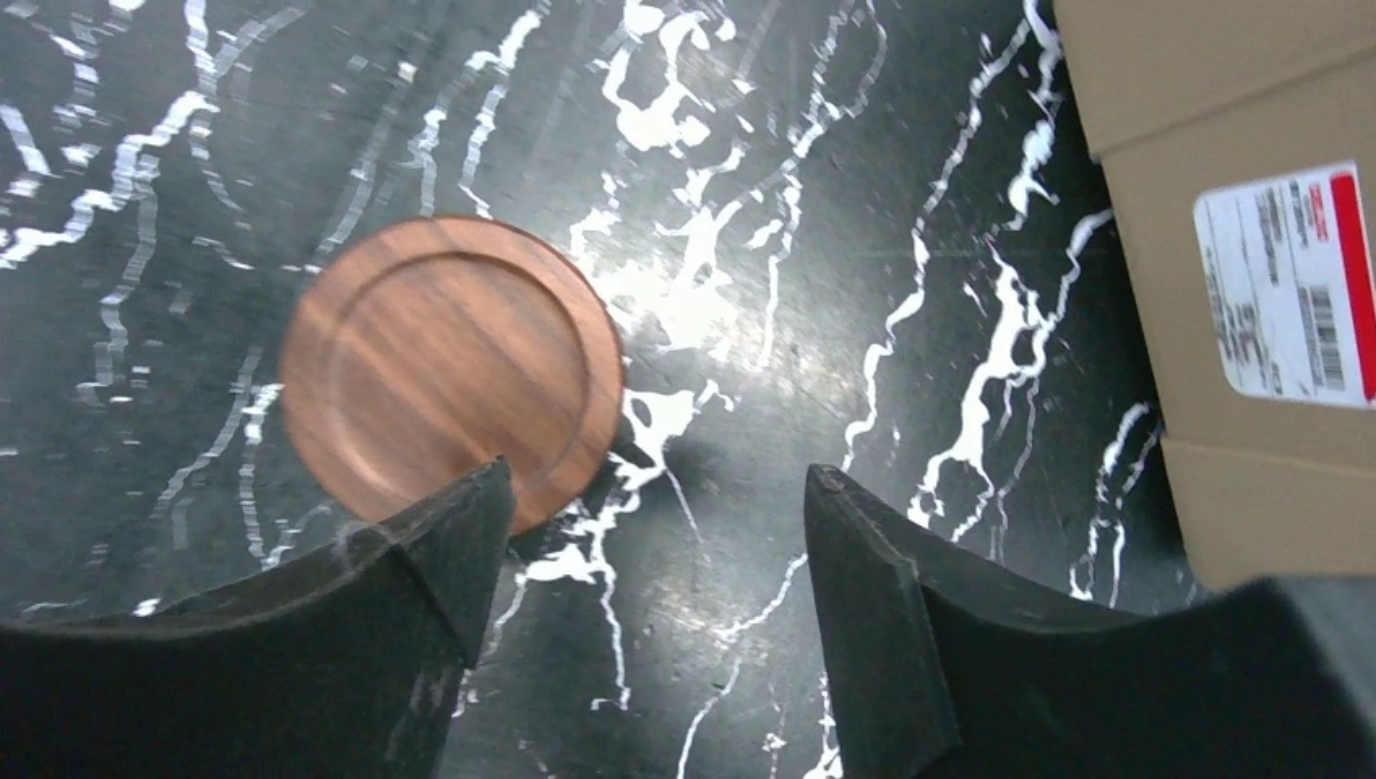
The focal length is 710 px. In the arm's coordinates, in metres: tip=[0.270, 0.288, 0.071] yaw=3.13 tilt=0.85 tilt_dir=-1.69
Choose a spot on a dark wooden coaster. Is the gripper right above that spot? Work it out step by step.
Dark wooden coaster: at (451, 348)
Spot straight below the gripper: (635, 451)
Gap right in the image ≈ -0.049 m
Gap up in the image ≈ 0.029 m
Image right, in the arm's axes = (cos(yaw), sin(yaw)) = (cos(3.13), sin(3.13)) = (-1.000, 0.012)
Image up, in the arm's axes = (-sin(yaw), cos(yaw)) = (-0.012, -1.000)
Move = gap right * image right + gap up * image up = -0.049 * (-1.000, 0.012) + 0.029 * (-0.012, -1.000) = (0.049, -0.030) m
Goal = tip + move = (0.270, 0.288) + (0.049, -0.030) = (0.319, 0.258) m
Distance to move = sqrt(0.049^2 + (-0.030)^2) = 0.057 m
Lined up (within 0.02 m)? 0.057 >= 0.02, so no
